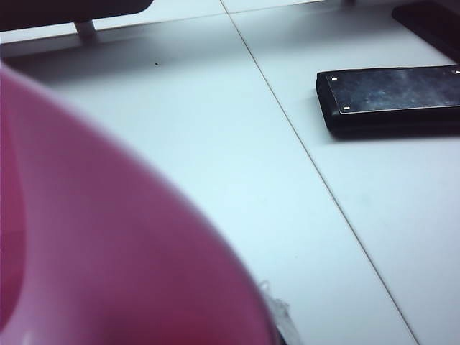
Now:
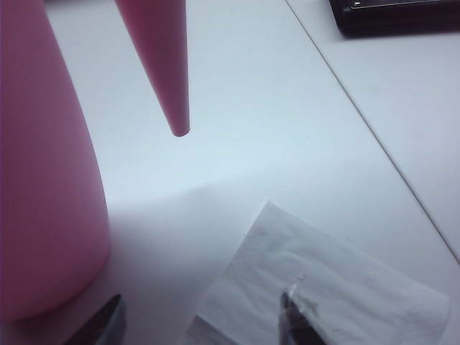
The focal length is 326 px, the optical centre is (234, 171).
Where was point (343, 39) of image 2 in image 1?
[334, 141]
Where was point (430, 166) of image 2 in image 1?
[431, 299]
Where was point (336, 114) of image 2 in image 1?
[327, 230]
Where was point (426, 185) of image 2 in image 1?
[428, 324]
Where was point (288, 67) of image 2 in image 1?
[277, 172]
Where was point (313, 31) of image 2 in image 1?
[302, 132]
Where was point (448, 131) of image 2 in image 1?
[448, 255]
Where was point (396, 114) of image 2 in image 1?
[391, 232]
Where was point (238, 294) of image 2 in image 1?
out of view
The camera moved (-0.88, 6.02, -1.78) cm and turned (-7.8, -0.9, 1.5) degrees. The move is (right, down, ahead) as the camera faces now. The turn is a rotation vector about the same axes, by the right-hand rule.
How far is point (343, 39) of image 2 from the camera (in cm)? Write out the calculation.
Same point in image 1: (334, 141)
Lens distortion: small
Corrected for the turn = (334, 141) rotated by (7.8, 0.9, -1.5) degrees = (341, 92)
Parallax in y = 92 − 39 = 53 px
Pixels from centre = 92 − 171 = -79 px
Depth = (focal length × move down − pixels from centre × move ahead) ÷ parallax = (326 × 6.02 − (-79) × (-1.78)) ÷ 53 = (1962.52 − 140.62) ÷ 53 = 1821.9 ÷ 53 = 34.4 cm
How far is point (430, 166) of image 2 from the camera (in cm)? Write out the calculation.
Same point in image 1: (431, 299)
Lens distortion: small
Corrected for the turn = (431, 299) rotated by (7.8, 0.9, -1.5) degrees = (432, 246)
Parallax in y = 246 − 166 = 80 px
Pixels from centre = 246 − 171 = 75 px
Depth = (focal length × move down − pixels from centre × move ahead) ÷ parallax = (326 × 6.02 − 75 × (-1.78)) ÷ 80 = (1962.52 − (-133.5)) ÷ 80 = 2096.02 ÷ 80 = 26.2 cm
